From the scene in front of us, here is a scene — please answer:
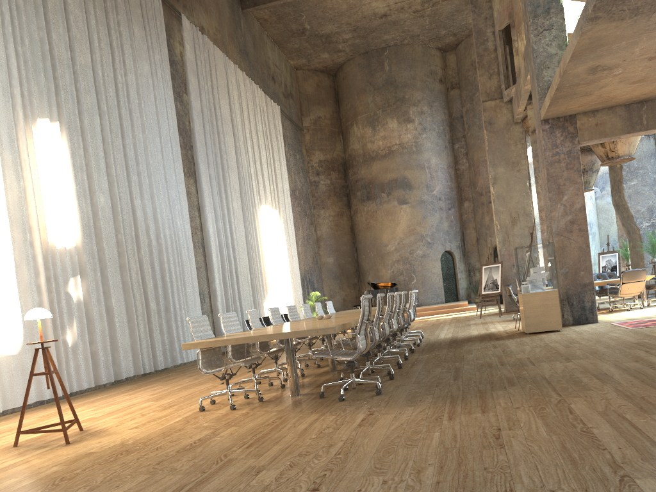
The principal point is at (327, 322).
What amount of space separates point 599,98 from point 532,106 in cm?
880

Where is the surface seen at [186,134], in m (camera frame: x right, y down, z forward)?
(-3.54, -4.67, 14.03)

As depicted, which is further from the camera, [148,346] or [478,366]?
[148,346]

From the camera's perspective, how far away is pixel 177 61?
46.0ft

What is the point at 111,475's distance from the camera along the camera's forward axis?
387 centimetres

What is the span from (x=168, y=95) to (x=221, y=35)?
17.6 ft

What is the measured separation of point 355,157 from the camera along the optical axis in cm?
2542

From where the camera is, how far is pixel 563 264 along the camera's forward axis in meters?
10.5

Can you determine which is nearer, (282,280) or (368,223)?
(282,280)

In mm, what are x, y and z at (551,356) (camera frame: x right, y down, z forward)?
(2729, 420, 6881)

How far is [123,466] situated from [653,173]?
16.6 metres

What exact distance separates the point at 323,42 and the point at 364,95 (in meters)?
2.86

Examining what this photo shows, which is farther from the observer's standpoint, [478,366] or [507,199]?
[507,199]

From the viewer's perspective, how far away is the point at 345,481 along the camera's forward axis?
3.10 metres

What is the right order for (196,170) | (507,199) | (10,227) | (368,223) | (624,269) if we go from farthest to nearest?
1. (368,223)
2. (624,269)
3. (507,199)
4. (196,170)
5. (10,227)

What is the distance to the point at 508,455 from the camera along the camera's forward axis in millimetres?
3206

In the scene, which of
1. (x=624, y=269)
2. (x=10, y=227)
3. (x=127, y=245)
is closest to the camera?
(x=10, y=227)

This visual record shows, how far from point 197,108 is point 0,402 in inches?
378

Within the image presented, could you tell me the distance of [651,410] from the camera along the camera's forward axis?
3.78 meters

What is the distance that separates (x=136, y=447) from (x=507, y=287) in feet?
35.5

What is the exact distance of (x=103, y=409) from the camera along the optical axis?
718 cm

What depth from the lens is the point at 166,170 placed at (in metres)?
12.5

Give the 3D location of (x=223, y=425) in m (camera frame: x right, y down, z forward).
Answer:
(-0.95, 0.94, 5.11)
